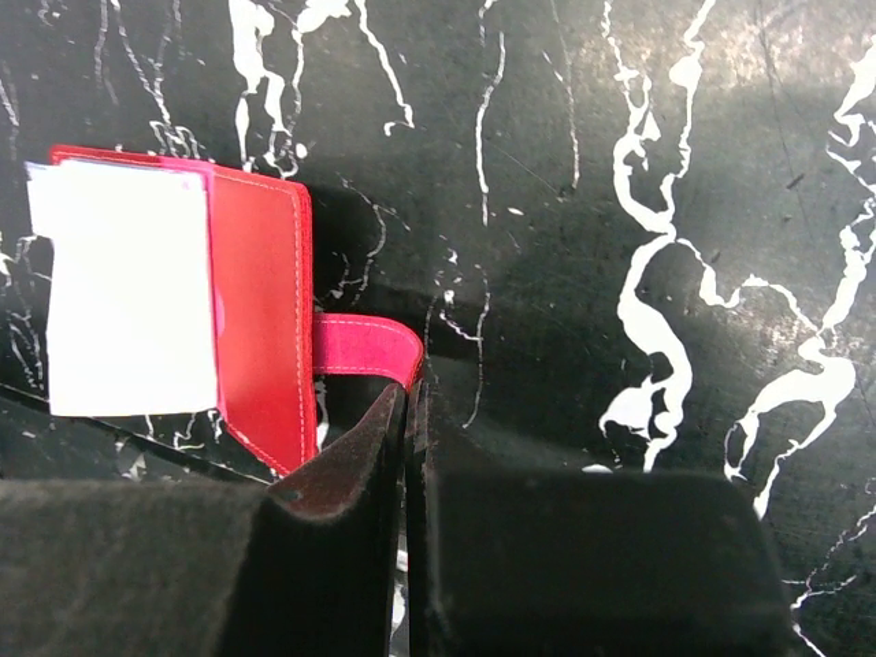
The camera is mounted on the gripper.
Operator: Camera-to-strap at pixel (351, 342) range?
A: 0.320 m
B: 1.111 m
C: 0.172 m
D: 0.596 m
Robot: C: 0.172 m
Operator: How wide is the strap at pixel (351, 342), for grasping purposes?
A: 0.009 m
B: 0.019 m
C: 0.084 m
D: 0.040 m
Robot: B: 0.019 m
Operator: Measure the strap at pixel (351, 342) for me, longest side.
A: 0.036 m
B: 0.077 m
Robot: A: 0.036 m
